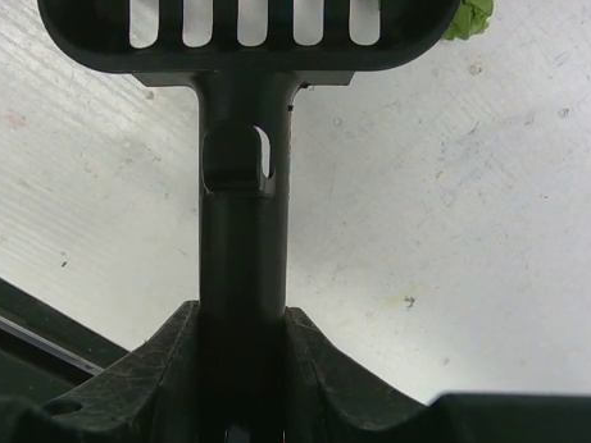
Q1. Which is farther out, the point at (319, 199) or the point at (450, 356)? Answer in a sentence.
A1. My answer is the point at (450, 356).

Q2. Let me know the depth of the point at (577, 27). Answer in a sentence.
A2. The camera is 20 cm from the point at (577, 27).

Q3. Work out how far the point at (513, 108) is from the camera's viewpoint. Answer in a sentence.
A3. The point at (513, 108) sits about 21 cm away.

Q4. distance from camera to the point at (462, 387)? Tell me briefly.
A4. Somewhere near 27 cm.

